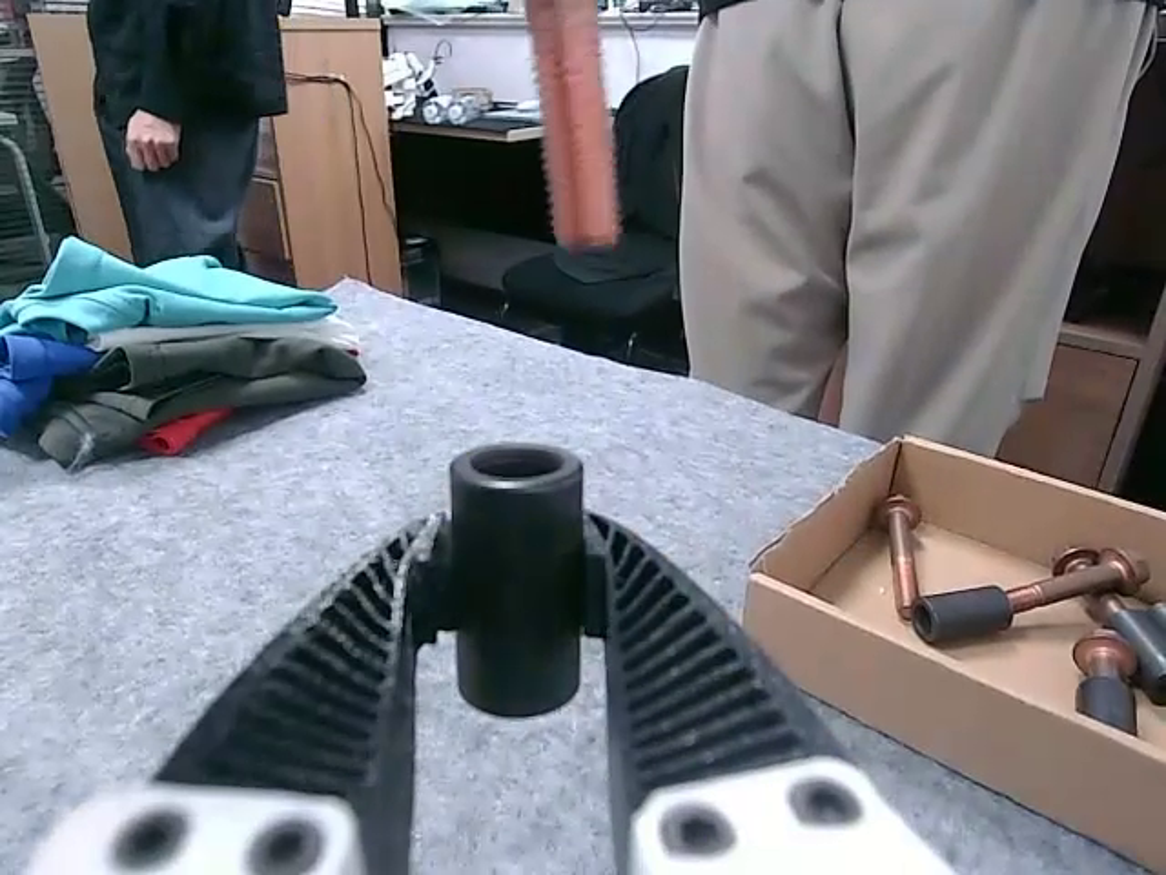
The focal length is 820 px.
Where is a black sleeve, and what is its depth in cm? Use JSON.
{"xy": [516, 580], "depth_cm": 12.4}
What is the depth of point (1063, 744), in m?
0.241
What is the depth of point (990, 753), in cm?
25.7
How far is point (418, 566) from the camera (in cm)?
12.2
